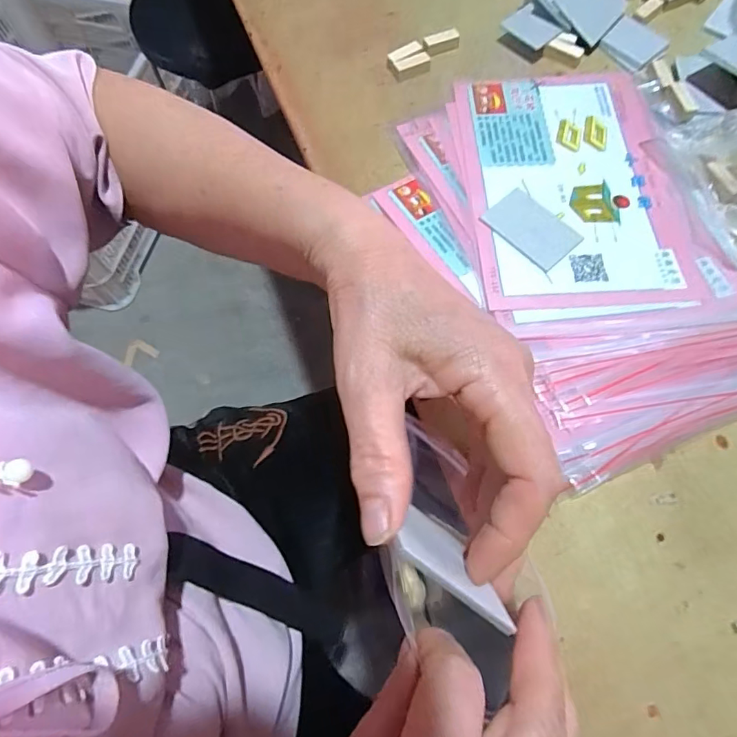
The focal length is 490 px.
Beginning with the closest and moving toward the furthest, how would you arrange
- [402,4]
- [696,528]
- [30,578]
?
1. [30,578]
2. [696,528]
3. [402,4]

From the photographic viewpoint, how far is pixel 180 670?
0.875 feet

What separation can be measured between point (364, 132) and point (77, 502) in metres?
0.325

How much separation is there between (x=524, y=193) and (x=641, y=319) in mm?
120

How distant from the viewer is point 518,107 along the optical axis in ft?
1.261

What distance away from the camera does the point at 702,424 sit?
0.282 meters

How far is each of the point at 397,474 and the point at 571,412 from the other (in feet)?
0.524

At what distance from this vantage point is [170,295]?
1.195 metres

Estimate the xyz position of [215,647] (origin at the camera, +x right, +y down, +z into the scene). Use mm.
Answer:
(-91, 167, 291)

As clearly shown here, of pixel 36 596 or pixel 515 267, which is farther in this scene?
pixel 515 267

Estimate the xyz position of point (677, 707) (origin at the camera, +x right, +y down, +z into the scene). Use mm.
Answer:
(152, 166, 239)

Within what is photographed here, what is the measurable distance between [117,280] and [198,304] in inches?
7.18

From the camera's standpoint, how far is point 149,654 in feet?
0.747

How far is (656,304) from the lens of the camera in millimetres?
313

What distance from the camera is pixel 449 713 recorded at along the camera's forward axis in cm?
15.7

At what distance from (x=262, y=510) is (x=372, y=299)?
0.942 feet

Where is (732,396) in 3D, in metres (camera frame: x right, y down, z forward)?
(0.212, 0.016, 0.284)

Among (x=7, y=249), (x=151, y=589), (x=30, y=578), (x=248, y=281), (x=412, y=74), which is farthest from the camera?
(x=248, y=281)

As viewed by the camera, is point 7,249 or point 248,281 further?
point 248,281

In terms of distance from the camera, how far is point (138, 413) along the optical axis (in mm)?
304

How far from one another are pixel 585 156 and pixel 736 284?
0.138m

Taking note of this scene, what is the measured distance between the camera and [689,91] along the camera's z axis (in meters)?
0.377

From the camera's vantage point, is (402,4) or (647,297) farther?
(402,4)
